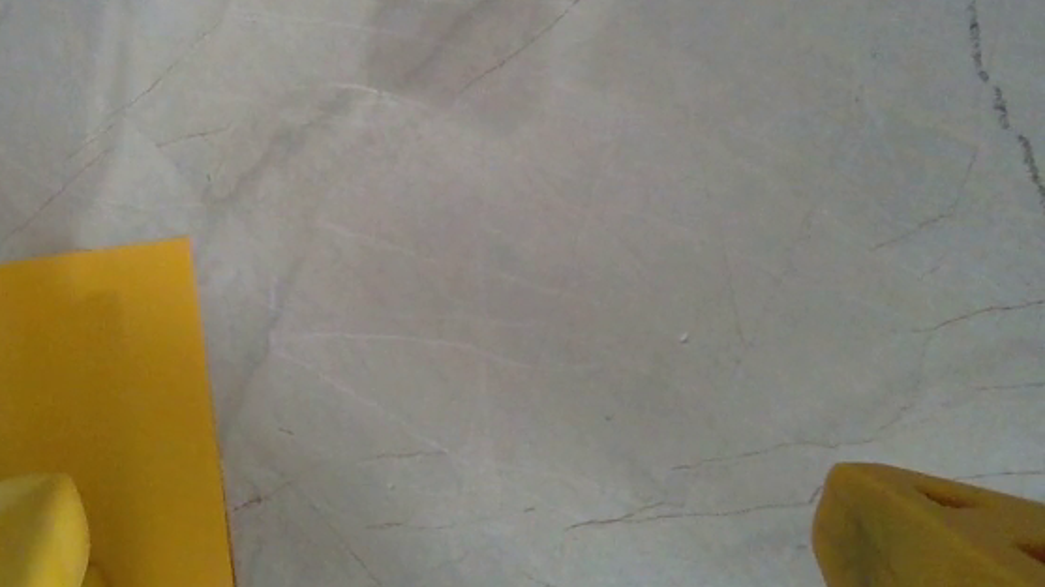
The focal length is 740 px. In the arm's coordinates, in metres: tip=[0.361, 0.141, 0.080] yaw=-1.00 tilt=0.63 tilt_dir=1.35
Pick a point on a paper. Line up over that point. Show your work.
Paper: pixel (90, 402)
Going straight down, the gripper lands at: (596, 393)
Offset right in the picture ~ -0.161 m
Offset up in the picture ~ -0.021 m
Picture right, in the arm's axes = (cos(yaw), sin(yaw)) = (cos(-1.00), sin(-1.00)) = (0.540, -0.841)
Picture up, in the arm's axes = (-sin(yaw), cos(yaw)) = (0.841, 0.540)
Move = offset right * picture right + offset up * picture up = -0.161 * (0.540, -0.841) + (-0.021) * (0.841, 0.540) = (-0.105, 0.124) m
Target = tip + move = (0.361, 0.141) + (-0.105, 0.124) = (0.256, 0.265) m
Length of the move = sqrt((-0.105)**2 + 0.124**2) = 0.162 m
Already lined up (within 0.02 m)? 0.162 >= 0.02, so no
